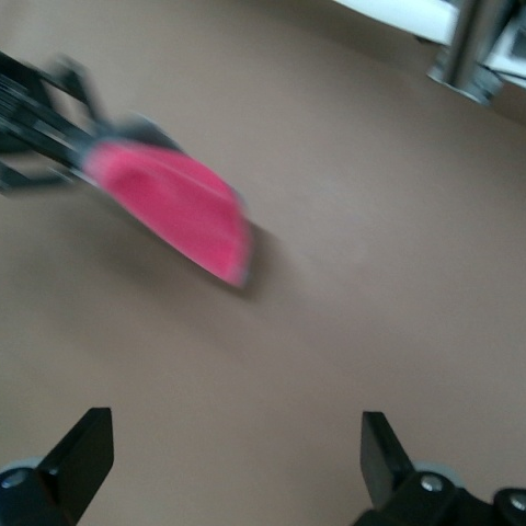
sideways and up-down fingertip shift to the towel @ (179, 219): 3.0 inches to the left, 2.9 inches up
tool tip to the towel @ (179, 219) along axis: 10.5 inches
